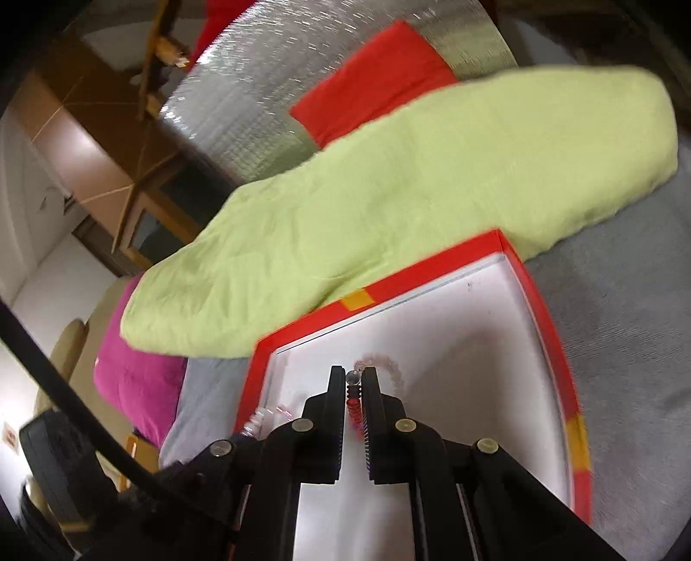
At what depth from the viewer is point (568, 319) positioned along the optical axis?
0.124 meters

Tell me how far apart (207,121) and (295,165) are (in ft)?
1.137

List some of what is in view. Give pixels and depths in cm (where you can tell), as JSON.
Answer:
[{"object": "clear bracelet", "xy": [255, 425]}, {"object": "pale pink bead bracelet", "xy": [391, 367]}, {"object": "magenta cushion", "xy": [130, 380], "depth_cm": 41.2}]

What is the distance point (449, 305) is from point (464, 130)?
152mm

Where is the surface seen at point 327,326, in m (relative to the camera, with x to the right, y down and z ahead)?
(-0.021, 0.021, 0.249)

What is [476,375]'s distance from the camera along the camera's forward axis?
0.141 metres

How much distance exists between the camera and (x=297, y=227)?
261 millimetres

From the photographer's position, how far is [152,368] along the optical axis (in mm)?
424

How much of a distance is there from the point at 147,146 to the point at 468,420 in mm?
1114

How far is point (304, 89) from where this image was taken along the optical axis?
544 mm

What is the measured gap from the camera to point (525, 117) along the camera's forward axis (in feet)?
0.441

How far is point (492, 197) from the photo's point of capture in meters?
0.159

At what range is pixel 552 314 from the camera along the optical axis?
13.4 cm

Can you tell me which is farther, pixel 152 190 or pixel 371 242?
pixel 152 190

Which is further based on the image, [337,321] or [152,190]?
[152,190]

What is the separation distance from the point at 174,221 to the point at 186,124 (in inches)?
13.45

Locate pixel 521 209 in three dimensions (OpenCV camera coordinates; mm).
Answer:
(119, -65, 147)
